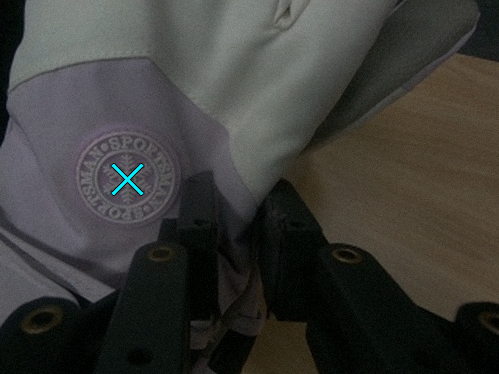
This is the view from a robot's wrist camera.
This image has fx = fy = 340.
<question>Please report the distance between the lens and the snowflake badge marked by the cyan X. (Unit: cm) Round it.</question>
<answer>9</answer>
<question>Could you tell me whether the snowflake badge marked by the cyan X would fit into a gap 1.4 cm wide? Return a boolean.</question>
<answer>False</answer>
